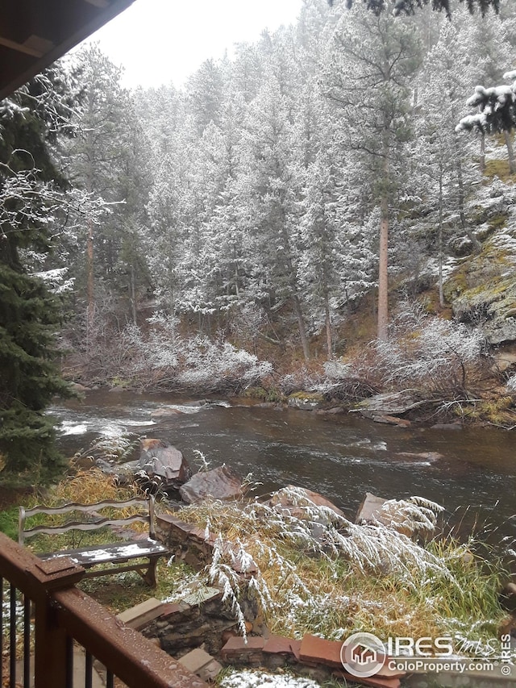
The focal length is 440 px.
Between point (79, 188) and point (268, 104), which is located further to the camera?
point (268, 104)

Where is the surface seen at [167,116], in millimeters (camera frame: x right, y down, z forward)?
(-8863, -22216, 42844)

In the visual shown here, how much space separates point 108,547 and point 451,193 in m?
22.7

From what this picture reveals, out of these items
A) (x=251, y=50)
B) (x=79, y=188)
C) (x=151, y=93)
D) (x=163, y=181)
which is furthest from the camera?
(x=151, y=93)

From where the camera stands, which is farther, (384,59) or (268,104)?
(268,104)

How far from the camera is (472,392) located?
44.5 feet

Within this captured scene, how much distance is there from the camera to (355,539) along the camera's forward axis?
5.50 metres

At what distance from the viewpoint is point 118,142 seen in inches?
1157

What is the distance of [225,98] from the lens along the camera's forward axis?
40.8 metres

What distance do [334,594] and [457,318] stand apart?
1382cm

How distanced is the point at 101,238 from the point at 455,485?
89.3 ft

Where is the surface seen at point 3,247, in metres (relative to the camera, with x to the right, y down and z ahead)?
(-3.71, -1.41, 6.40)

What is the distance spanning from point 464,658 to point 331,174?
24914mm

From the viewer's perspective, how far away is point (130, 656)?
4.18ft

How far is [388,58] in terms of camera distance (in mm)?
18203

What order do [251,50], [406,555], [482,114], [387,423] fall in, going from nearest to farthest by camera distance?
[482,114], [406,555], [387,423], [251,50]

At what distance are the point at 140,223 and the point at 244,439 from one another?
76.0 ft

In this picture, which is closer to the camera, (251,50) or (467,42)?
(467,42)

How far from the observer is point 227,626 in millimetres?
4090

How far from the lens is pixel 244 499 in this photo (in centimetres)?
799

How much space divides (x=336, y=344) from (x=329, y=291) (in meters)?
3.00

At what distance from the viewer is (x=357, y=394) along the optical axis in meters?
15.9

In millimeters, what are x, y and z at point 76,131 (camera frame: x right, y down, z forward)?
(-2848, -3349, 6898)
